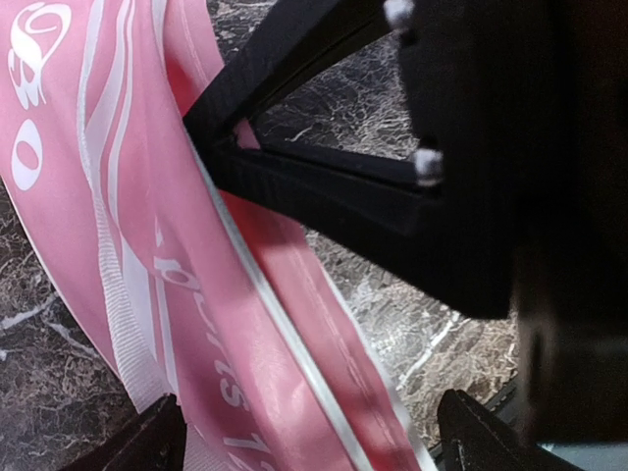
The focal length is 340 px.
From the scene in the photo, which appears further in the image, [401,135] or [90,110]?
[401,135]

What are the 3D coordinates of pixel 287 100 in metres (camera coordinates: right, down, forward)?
(-0.012, -0.090, 0.211)

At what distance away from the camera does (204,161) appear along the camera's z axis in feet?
0.253

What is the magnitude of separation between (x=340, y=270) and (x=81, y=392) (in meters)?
0.167

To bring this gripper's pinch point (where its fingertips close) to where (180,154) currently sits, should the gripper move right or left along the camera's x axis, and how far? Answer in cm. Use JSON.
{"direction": "left", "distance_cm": 3.4}

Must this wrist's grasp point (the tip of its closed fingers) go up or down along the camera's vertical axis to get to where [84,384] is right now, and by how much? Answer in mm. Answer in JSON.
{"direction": "down", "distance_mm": 25}

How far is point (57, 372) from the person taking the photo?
138mm

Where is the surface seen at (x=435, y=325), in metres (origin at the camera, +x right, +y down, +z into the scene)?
(0.090, 0.061, 0.217)

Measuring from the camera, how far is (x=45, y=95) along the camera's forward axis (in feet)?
0.449

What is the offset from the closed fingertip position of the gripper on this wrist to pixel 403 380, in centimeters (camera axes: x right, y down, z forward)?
(6.2, 4.0, 11.0)

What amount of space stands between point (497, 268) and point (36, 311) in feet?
0.666

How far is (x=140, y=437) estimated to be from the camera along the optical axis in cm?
6.6

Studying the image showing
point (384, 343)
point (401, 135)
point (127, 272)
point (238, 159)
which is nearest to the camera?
point (238, 159)

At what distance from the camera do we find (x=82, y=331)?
149 millimetres

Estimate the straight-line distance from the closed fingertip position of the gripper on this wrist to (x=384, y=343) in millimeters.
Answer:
120

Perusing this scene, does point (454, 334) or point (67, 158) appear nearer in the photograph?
point (67, 158)

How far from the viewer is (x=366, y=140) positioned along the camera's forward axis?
0.226m

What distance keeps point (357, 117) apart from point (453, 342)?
17.7 cm

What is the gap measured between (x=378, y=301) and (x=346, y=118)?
0.126 metres

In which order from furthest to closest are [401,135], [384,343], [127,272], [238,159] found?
1. [401,135]
2. [384,343]
3. [127,272]
4. [238,159]

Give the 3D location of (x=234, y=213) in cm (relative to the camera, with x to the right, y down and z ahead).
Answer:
(-1.8, -0.6, 8.4)

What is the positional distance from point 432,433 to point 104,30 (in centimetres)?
32.9

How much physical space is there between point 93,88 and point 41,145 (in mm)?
44

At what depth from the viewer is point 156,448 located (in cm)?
7.3

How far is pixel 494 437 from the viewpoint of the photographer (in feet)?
0.200

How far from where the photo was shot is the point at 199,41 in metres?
0.079
